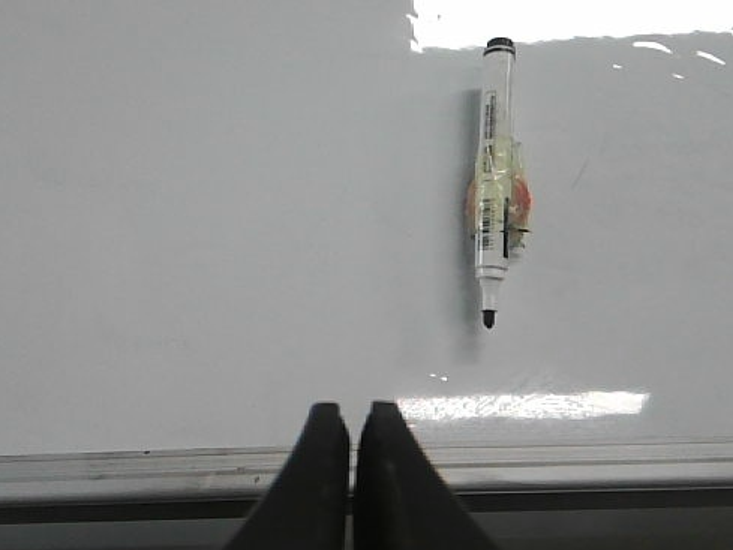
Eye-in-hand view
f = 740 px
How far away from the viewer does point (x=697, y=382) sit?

I'd estimate 335 millimetres.

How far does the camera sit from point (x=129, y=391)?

Close to 328 millimetres.

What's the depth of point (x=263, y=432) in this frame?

325 millimetres, roughly.

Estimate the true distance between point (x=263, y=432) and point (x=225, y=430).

Around 16 millimetres.

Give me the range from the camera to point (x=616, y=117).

About 368 millimetres from the camera.

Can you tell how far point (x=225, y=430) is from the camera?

325 millimetres or so.

